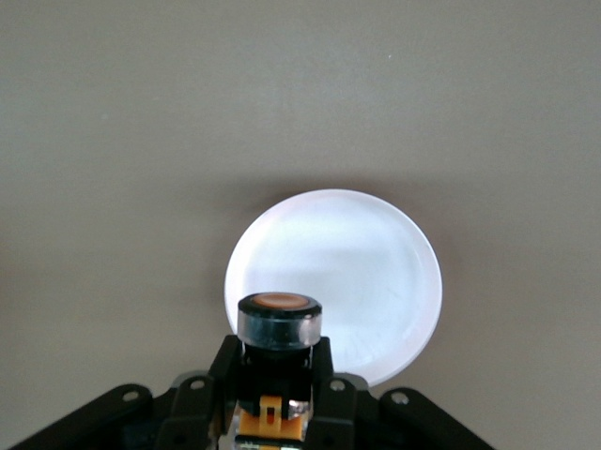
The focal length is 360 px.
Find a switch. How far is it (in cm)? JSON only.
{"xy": [277, 323], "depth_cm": 13.3}
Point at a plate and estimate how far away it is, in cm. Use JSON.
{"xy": [366, 273], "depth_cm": 31.9}
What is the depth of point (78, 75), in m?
0.297
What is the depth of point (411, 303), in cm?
31.9
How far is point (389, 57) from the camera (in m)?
0.282
